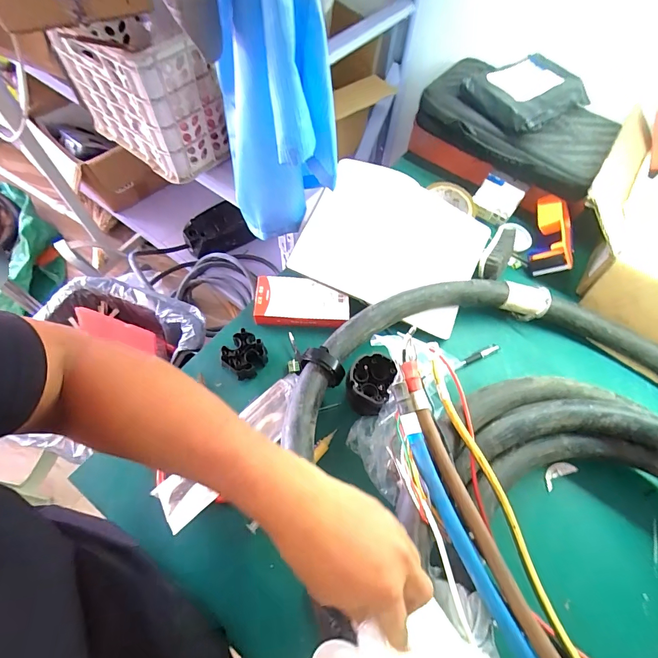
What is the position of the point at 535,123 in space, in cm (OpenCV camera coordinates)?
(32.6, -32.4, 58.8)

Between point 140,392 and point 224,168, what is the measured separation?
0.794 metres

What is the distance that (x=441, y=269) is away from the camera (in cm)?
75.3

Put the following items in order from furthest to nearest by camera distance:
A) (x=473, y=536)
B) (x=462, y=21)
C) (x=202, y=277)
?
(x=202, y=277), (x=462, y=21), (x=473, y=536)

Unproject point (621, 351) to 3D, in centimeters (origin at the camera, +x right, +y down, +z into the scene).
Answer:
(45.6, 3.6, 58.0)

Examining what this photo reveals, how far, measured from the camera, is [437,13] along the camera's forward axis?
0.811 metres

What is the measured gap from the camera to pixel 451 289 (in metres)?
0.570

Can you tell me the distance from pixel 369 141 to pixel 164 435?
0.961 m

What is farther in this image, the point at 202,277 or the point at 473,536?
the point at 202,277

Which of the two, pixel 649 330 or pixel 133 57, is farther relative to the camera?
pixel 133 57

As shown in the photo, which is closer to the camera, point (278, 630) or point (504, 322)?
point (278, 630)

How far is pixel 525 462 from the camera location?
457mm

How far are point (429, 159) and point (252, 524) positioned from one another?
30.27 inches

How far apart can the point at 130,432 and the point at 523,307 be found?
0.560m

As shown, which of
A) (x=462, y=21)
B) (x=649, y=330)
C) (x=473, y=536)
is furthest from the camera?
(x=462, y=21)

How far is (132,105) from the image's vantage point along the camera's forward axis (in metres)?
0.763

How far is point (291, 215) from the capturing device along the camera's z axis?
645 millimetres

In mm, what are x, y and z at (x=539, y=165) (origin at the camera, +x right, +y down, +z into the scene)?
(355, -275, 626)

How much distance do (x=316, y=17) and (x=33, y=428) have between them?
1.565 feet

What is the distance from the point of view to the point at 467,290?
1.871 ft

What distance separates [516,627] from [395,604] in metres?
0.220

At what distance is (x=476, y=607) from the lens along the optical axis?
368mm

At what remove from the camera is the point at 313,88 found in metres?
0.468
